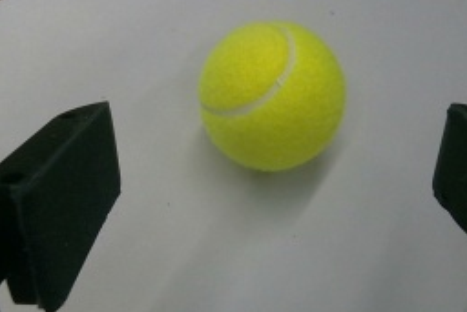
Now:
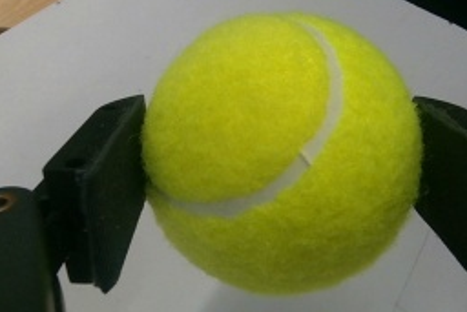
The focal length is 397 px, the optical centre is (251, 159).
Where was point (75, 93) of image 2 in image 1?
[91, 70]
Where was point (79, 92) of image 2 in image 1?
[95, 68]
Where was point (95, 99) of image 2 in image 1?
[114, 77]
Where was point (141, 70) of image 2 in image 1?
[166, 44]
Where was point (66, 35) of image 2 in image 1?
[81, 0]
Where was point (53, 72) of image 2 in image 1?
[67, 43]
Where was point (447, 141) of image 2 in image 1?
on the gripper
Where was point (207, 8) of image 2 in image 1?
out of view
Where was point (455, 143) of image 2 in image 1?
on the gripper
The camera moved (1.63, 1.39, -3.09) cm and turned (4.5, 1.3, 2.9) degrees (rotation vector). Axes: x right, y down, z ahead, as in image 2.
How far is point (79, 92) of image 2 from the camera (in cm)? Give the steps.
Same point in image 1: (95, 68)
Lens distortion: small
Corrected for the turn = (95, 68) rotated by (-4.5, -1.3, -2.9) degrees = (83, 108)
Parallax in y = 108 - 92 = 16 px
Pixels from centre = 108 - 159 = -51 px
Depth = (focal length · move down - pixels from centre · move ahead) / parallax = (397 · 1.39 - (-51) · (-3.09)) / 16 = (551.83 - 157.59) / 16 = 394.24 / 16 = 24.6 cm
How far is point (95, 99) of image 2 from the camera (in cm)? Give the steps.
Same point in image 1: (114, 77)
Lens distortion: small
Corrected for the turn = (114, 77) rotated by (-4.5, -1.3, -2.9) degrees = (102, 116)
Parallax in y = 116 - 99 = 17 px
Pixels from centre = 116 - 159 = -43 px
Depth = (focal length · move down - pixels from centre · move ahead) / parallax = (397 · 1.39 - (-43) · (-3.09)) / 17 = (551.83 - 132.87) / 17 = 418.96 / 17 = 24.6 cm
